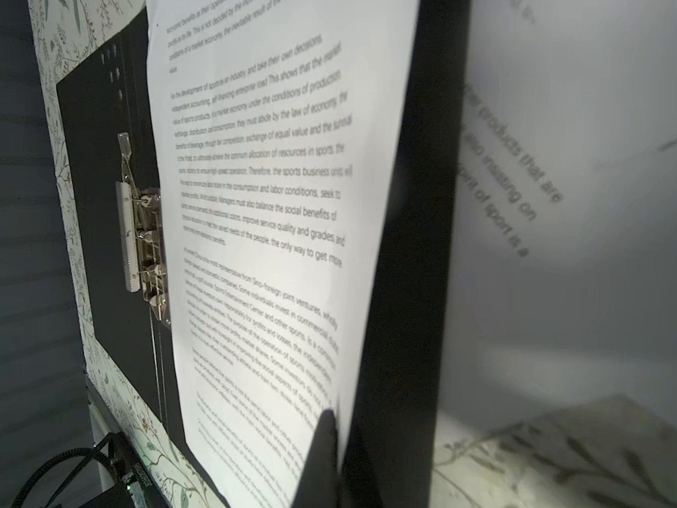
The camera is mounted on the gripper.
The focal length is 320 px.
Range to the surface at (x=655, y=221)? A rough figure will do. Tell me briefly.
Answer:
Close to 63 mm.
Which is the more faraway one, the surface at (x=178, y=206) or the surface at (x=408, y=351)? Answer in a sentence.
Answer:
It would be the surface at (x=178, y=206).
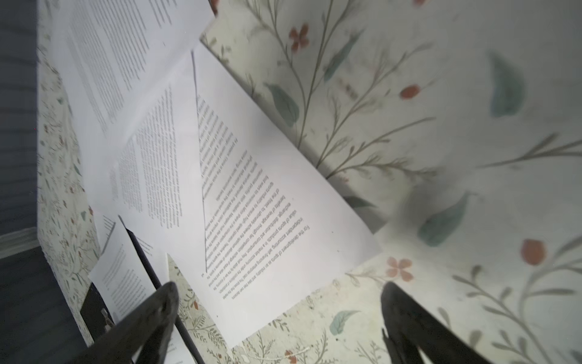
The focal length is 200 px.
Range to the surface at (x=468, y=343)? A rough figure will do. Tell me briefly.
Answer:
Close to 107 mm.
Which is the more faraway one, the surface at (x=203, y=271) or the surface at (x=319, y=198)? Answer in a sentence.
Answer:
It would be the surface at (x=203, y=271).
